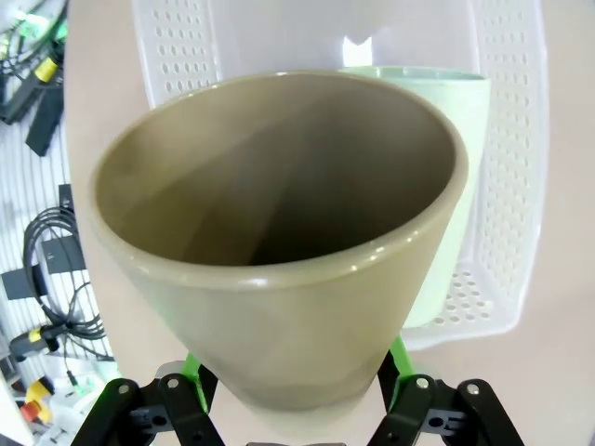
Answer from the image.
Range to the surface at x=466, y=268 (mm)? 261 millimeters
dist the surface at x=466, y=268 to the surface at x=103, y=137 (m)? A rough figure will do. 0.36 meters
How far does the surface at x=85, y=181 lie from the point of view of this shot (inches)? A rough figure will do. 12 inches
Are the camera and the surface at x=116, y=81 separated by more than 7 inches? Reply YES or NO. YES
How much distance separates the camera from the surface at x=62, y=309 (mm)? 506 millimeters
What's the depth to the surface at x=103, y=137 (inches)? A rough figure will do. 11 inches
